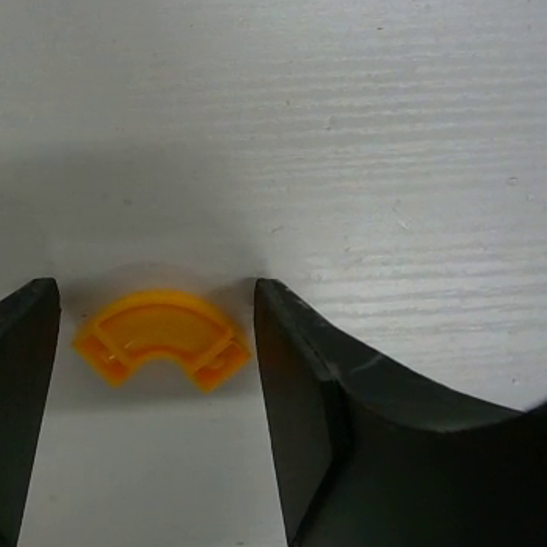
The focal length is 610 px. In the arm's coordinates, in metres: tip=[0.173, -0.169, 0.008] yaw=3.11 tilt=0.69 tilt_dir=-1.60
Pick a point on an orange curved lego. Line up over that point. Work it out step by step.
Orange curved lego: at (158, 324)
Going straight down, the gripper lands at: (163, 291)
Error right in the image ≈ -0.002 m
Error up in the image ≈ -0.008 m
Image right, in the arm's axes = (cos(yaw), sin(yaw)) = (cos(3.11), sin(3.11)) = (-1.000, 0.032)
Image up, in the arm's axes = (-sin(yaw), cos(yaw)) = (-0.032, -1.000)
Move = error right × image right + error up × image up = -0.002 × (-1.000, 0.032) + (-0.008) × (-0.032, -1.000) = (0.002, 0.008) m
New position = tip + move = (0.173, -0.169) + (0.002, 0.008) = (0.175, -0.161) m
Distance to move = √(0.002² + 0.008²) = 0.008 m
Lined up already (within 0.02 m)? 0.008 < 0.02, so yes
